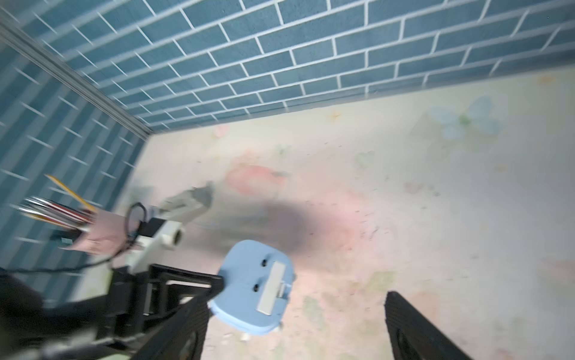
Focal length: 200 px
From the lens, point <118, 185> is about 66.0 cm away.
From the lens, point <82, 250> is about 42.3 cm away.
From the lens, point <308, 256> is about 37.7 cm away.
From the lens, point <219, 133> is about 60.9 cm away.
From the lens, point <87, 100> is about 59.1 cm away.
